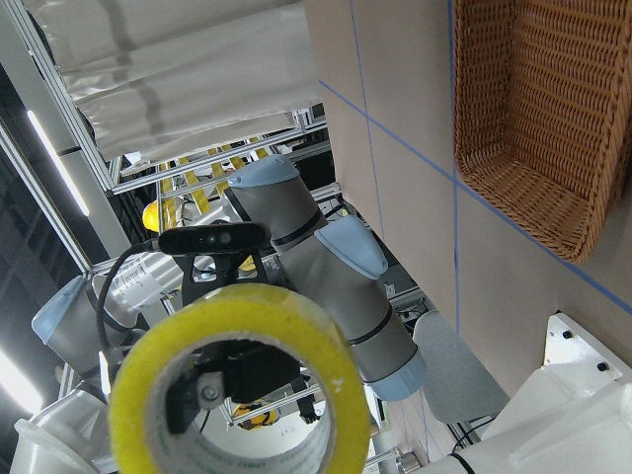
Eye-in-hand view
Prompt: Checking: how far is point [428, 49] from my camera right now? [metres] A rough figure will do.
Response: 0.75 metres.

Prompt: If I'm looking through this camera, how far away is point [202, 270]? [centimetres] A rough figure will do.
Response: 41 centimetres.

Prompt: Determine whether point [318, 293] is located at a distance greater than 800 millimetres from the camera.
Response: No.

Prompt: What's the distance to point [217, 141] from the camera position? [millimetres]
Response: 2177 millimetres.

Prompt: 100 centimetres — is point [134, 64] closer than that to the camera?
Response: No.

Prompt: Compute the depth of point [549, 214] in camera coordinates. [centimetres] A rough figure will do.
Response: 54 centimetres.

